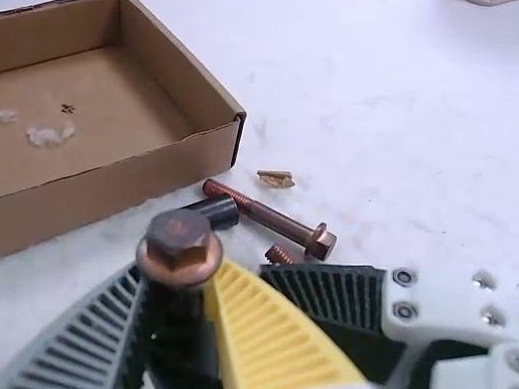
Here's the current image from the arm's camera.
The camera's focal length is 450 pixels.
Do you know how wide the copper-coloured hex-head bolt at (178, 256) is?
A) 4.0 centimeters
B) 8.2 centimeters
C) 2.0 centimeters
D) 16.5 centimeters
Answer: C)
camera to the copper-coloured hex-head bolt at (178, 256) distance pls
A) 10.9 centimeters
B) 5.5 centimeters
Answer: A)
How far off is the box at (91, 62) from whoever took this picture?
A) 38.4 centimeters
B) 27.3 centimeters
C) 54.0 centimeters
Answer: A)
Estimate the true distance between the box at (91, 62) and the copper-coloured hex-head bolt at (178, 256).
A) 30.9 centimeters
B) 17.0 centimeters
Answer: A)
